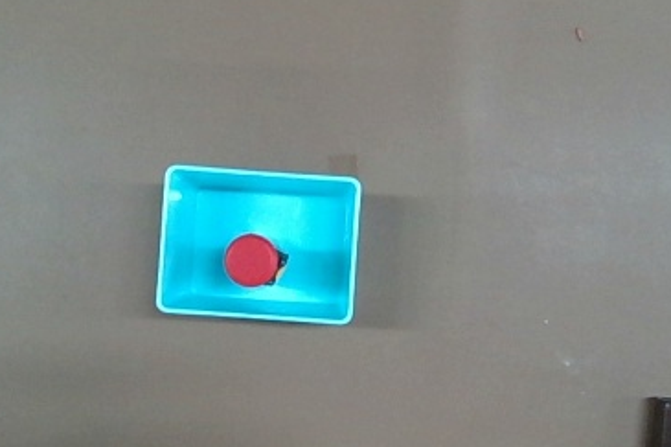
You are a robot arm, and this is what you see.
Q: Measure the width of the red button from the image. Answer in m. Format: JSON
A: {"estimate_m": 0.037}
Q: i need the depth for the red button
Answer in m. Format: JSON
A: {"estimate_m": 0.480}
